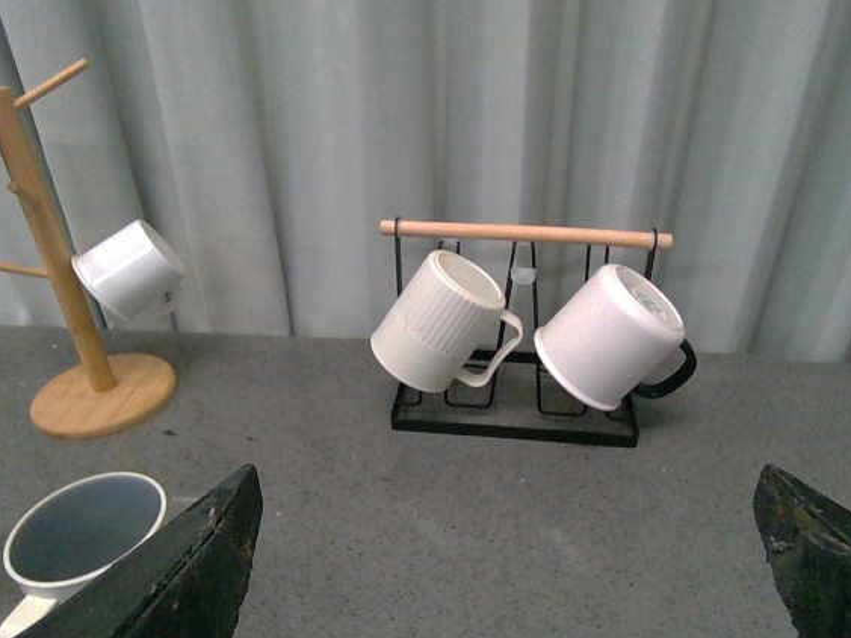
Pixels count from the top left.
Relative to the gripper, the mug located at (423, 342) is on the left.
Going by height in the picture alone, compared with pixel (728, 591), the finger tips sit higher.
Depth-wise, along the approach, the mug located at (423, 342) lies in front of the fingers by 13.7 inches.
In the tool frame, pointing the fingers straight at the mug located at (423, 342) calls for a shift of 1.1 inches to the left and 6.8 inches down.
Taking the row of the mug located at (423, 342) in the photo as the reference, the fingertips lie below it.
